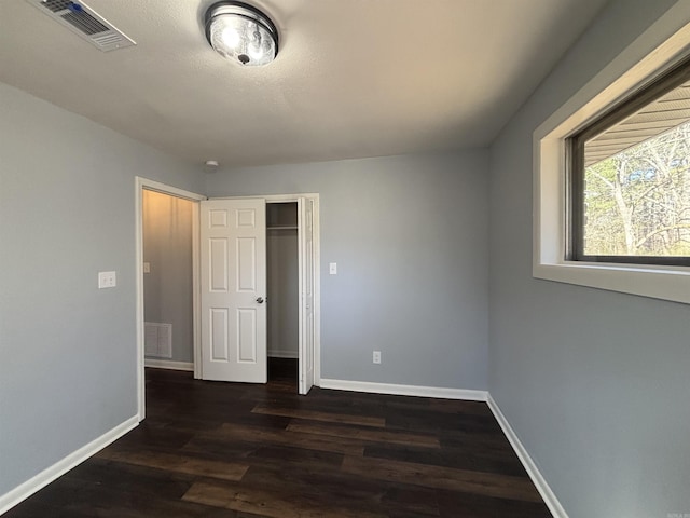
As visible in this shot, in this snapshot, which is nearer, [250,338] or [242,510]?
[242,510]

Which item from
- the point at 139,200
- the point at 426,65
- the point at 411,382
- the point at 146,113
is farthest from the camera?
the point at 411,382

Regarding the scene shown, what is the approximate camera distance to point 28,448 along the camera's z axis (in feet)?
5.58

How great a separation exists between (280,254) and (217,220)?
116 centimetres

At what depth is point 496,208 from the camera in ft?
8.19

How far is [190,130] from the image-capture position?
2236 millimetres

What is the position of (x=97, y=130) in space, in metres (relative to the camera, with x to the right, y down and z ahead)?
(-1.84, -0.96, 2.12)

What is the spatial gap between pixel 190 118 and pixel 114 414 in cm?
235

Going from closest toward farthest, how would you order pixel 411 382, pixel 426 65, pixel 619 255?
pixel 619 255, pixel 426 65, pixel 411 382

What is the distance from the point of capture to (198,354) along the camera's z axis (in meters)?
3.28

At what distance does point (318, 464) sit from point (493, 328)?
184cm

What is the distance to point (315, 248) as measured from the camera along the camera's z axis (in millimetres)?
3062

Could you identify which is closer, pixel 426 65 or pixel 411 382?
pixel 426 65

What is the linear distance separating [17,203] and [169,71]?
120 cm

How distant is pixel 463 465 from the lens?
6.21 feet

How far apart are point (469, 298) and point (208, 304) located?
2811 millimetres

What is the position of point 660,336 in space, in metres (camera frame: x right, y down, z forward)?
(1.03, 0.25, 0.92)

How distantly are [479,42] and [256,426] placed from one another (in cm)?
293

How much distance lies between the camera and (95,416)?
82.0 inches

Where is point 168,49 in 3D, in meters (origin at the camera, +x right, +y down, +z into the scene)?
(-0.85, -1.01, 1.36)

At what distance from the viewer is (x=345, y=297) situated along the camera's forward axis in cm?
302

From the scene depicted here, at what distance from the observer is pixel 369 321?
9.73 ft

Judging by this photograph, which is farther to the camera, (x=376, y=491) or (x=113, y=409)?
(x=113, y=409)
